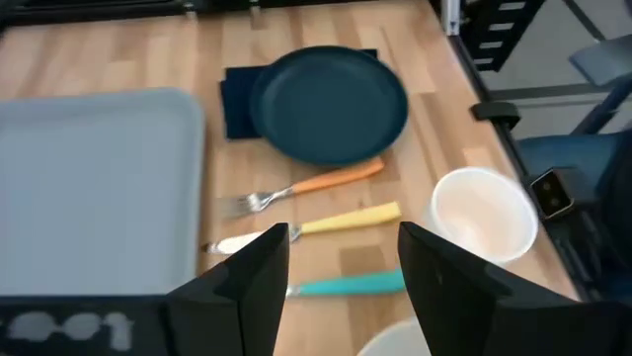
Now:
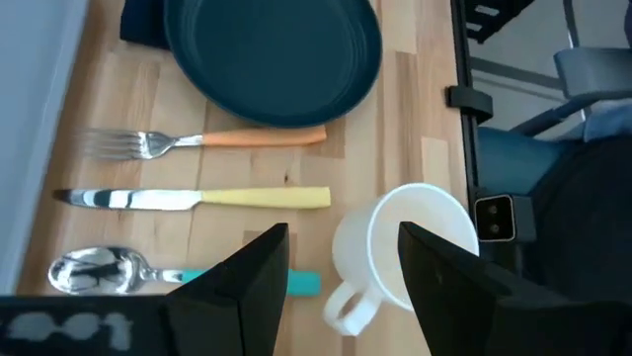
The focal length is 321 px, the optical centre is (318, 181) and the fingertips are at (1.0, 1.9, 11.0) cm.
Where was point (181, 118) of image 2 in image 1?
[274, 179]
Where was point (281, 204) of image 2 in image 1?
[362, 222]
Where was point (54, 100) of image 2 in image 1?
[196, 184]
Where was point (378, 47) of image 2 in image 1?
[403, 94]
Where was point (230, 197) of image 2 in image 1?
[321, 225]
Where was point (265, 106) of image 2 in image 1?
[331, 154]
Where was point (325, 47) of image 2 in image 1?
[363, 105]
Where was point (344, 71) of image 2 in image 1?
[382, 117]
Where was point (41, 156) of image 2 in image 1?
[193, 223]
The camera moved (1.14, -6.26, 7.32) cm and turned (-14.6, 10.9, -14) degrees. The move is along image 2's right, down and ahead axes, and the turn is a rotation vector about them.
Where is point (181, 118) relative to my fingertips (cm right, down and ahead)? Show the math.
In image 1: (274, 179)
Lens distortion: small
With the camera's turn undone = (274, 179) rotated by (14.6, -10.9, 14) degrees = (219, 74)
Parallax in y = 74 - 118 = -44 px
Pixels from centre = 74 - 181 = -107 px
Depth = (focal length · move down - pixels from centre · move ahead) / parallax = (321 · (-6.26) - (-107) · 7.32) / (-44) = (-2009.46 - (-783.24)) / (-44) = -1226.22 / (-44) = 27.9 cm
Right of the camera = (x - centre x) · depth / focal length = (181 - 318) · 27.9 / 321 = -11.9 cm
Down from the camera = (y - centre y) · depth / focal length = (118 - 181) · 27.9 / 321 = -5.5 cm
From the fingertips = (right, down, depth) - fingertips = (-11.9, -5.5, 27.9) - (1.0, 1.9, 11.0) = (-12.9, -7.4, 16.9) cm
Between the fingers? no
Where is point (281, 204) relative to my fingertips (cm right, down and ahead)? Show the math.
In image 1: (362, 222)
Lens distortion: small
With the camera's turn undone = (362, 222) rotated by (14.6, -10.9, 14) degrees = (300, 142)
Parallax in y = 142 - 204 = -62 px
Pixels from centre = 142 - 181 = -39 px
Depth = (focal length · move down - pixels from centre · move ahead) / parallax = (321 · (-6.26) - (-39) · 7.32) / (-62) = (-2009.46 - (-285.48)) / (-62) = -1723.98 / (-62) = 27.8 cm
Right of the camera = (x - centre x) · depth / focal length = (281 - 318) · 27.8 / 321 = -3.2 cm
Down from the camera = (y - centre y) · depth / focal length = (204 - 181) · 27.8 / 321 = 2.0 cm
From the fingertips = (right, down, depth) - fingertips = (-3.2, 2.0, 27.8) - (1.0, 1.9, 11.0) = (-4.2, 0.1, 16.8) cm
Between the fingers? no
